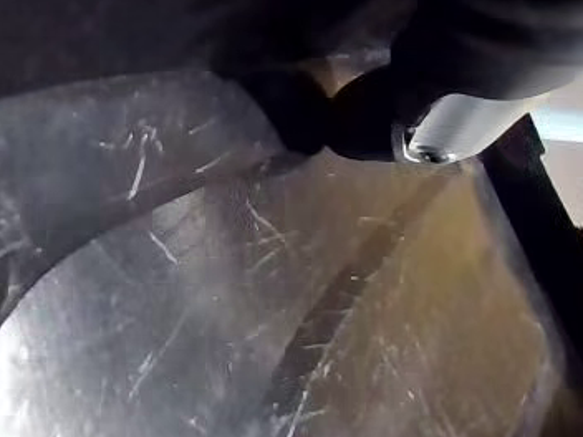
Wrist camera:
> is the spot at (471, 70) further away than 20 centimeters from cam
No
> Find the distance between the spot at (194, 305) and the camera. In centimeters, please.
10.2 centimeters
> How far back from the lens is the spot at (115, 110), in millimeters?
116 millimeters
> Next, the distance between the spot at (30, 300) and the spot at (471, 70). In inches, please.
3.8 inches
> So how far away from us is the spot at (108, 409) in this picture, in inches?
4.3 inches
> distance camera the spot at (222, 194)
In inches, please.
4.2 inches
